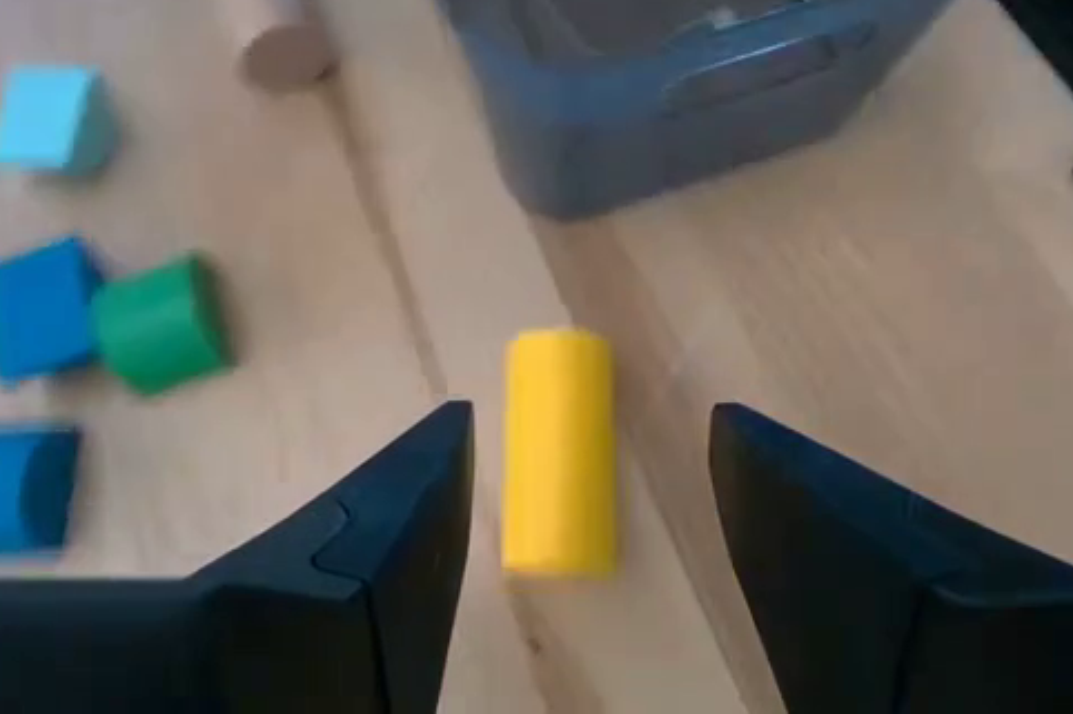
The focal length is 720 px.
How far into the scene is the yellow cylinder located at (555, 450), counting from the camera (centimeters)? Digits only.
18.2

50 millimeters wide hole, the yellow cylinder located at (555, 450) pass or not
Yep.

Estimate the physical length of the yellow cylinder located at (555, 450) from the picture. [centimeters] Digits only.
6.3

